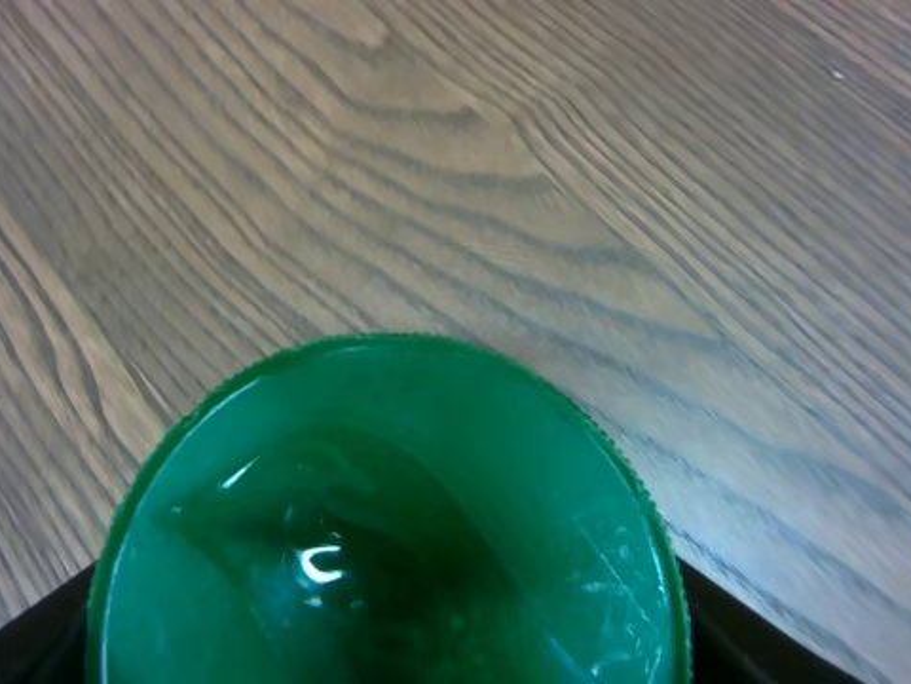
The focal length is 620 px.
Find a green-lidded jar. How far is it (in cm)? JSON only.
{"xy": [386, 525], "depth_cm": 6.7}
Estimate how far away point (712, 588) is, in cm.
7.4
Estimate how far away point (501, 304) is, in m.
0.163
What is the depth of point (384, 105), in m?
0.183
